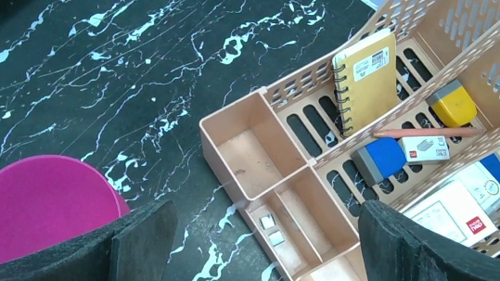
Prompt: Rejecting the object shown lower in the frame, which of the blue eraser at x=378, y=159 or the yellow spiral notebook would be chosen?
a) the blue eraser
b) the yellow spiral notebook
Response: b)

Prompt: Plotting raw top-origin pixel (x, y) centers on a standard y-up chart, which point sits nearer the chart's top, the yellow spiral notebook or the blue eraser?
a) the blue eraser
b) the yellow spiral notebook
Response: a)

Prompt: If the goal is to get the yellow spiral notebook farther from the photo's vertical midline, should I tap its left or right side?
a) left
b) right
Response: a)

